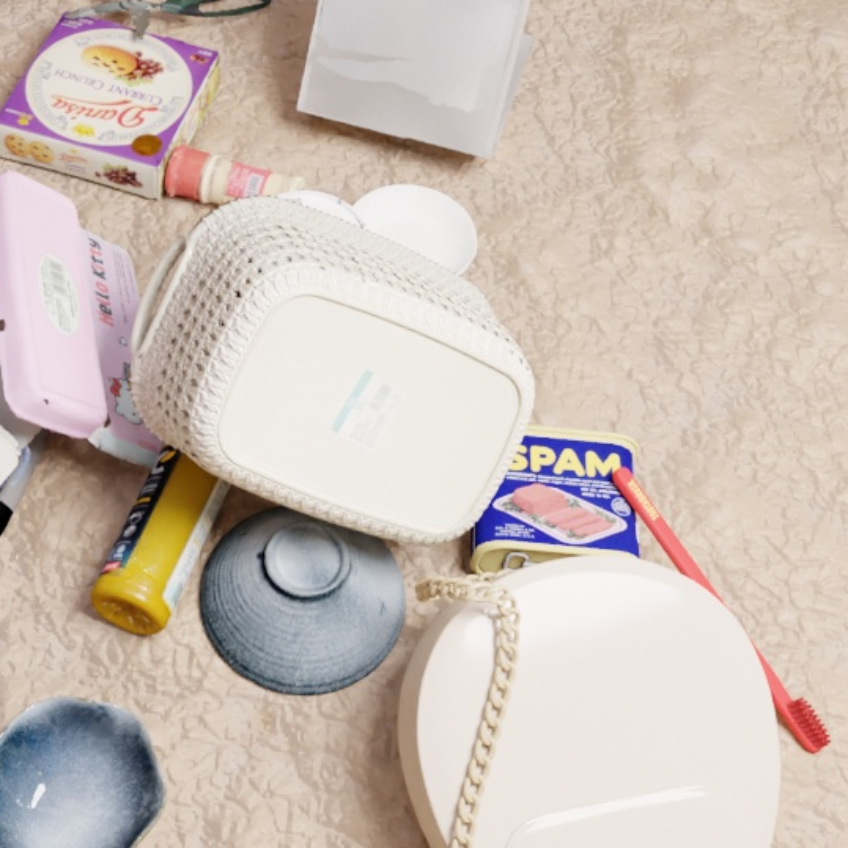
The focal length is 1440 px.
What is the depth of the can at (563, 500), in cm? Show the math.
Edges: (471, 531), (637, 530)
Real span: about 11.2 cm
Span in the image = sqrt((637 - 471)^2 + (531 - 530)^2) = 166 px
Depth = focal length * real span / span in the image = 1440 * 11.2 / 166 = 97.2 cm
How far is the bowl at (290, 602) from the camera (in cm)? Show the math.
Edges: (199, 602), (406, 602)
Real span: about 13.4 cm
Span in the image = 406 - 199 = 207 px
Depth = focal length * real span / span in the image = 1440 * 13.4 / 207 = 93.2 cm
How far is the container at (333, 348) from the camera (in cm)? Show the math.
Edges: (131, 369), (532, 371)
Real span: about 25.3 cm
Span in the image = sqrt((532 - 131)^2 + (371 - 369)^2) = 401 px
Depth = focal length * real span / span in the image = 1440 * 25.3 / 401 = 90.9 cm
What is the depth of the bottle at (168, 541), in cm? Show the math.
Edges: (199, 467), (118, 628)
Real span: about 12.1 cm
Span in the image = sqrt((199 - 118)^2 + (628 - 467)^2) = 180 px
Depth = focal length * real span / span in the image = 1440 * 12.1 / 180 = 96.8 cm
